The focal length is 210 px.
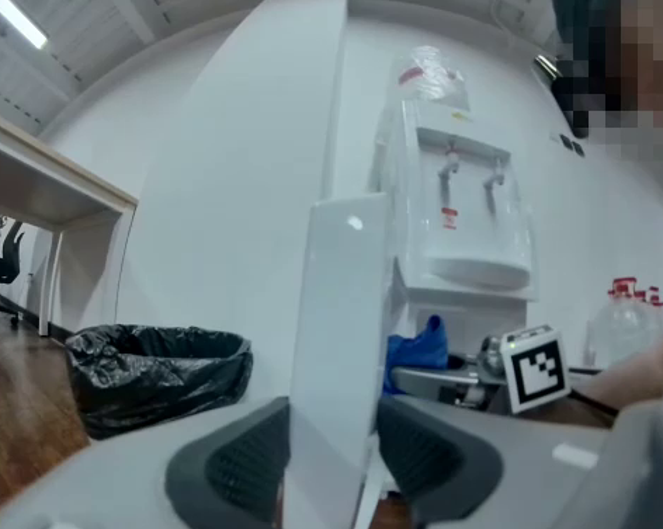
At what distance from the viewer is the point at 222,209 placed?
0.452m

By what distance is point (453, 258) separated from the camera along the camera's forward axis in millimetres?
319

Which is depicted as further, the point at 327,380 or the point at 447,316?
the point at 447,316

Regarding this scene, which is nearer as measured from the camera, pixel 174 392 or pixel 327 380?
pixel 327 380

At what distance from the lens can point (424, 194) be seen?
40.3 cm

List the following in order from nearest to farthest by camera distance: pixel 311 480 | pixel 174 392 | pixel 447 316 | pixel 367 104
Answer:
pixel 311 480 → pixel 174 392 → pixel 447 316 → pixel 367 104

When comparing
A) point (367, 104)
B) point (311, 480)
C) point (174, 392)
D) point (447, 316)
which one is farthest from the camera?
point (367, 104)

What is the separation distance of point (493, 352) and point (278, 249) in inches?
15.43

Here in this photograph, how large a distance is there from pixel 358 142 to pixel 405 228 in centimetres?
52.6

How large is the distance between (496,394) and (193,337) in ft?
1.453

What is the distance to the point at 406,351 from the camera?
224 mm

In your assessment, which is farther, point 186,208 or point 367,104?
point 367,104

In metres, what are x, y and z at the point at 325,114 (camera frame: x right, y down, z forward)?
(-0.013, -0.387, 0.499)

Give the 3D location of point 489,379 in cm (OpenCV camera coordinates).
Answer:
(16.2, 11.0, 16.7)

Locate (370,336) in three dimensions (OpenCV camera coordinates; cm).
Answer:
(1.6, 2.9, 8.4)

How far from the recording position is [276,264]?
1.363 feet

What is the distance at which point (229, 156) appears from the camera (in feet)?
1.605

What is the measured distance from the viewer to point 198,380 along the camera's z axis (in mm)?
161

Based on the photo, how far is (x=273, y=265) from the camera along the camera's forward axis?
0.415m

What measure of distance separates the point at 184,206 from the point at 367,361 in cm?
57.0

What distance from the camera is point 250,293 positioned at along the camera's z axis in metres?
0.403

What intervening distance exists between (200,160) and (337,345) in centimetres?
62.8

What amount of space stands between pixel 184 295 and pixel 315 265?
0.449 metres
